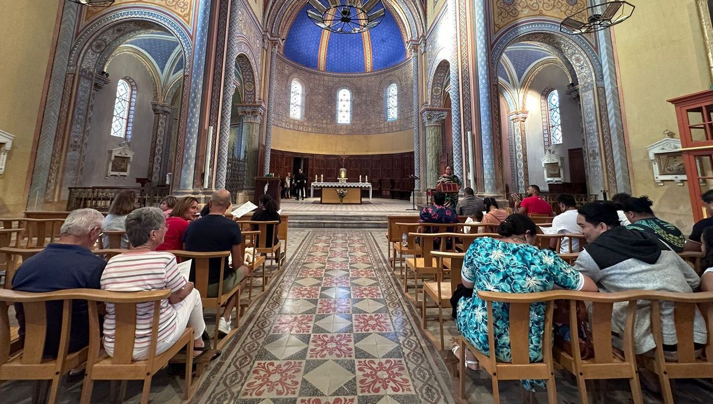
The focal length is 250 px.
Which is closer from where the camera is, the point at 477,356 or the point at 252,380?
the point at 477,356

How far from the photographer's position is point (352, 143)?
17.7 meters

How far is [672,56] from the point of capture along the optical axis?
18.7ft

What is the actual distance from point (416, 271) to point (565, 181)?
511 inches

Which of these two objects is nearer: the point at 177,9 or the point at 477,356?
the point at 477,356

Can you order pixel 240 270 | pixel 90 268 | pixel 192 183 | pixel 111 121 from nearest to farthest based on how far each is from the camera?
pixel 90 268 → pixel 240 270 → pixel 192 183 → pixel 111 121

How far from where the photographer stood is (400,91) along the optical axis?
16547 mm

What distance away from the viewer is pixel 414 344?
2.20 metres

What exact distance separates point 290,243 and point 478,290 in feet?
16.8

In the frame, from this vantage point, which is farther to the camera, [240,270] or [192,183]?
[192,183]

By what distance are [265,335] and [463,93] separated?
8544 millimetres

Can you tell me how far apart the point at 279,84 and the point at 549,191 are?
1613 cm

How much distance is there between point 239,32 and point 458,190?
9552mm

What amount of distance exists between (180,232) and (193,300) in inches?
38.2

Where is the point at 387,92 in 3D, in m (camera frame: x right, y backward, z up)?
(2.11, -17.20, 7.40)

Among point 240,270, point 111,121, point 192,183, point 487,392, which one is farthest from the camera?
point 111,121

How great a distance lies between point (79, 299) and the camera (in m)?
1.38

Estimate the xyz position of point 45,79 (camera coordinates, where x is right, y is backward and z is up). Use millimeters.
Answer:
(-7964, -6523, 3126)

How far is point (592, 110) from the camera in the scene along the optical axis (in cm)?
782

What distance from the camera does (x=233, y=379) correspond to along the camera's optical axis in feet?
5.75

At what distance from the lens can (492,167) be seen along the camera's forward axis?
7.50 m

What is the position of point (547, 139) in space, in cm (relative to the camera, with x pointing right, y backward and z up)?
(950, -1266, 309)

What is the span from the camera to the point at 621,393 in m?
1.65
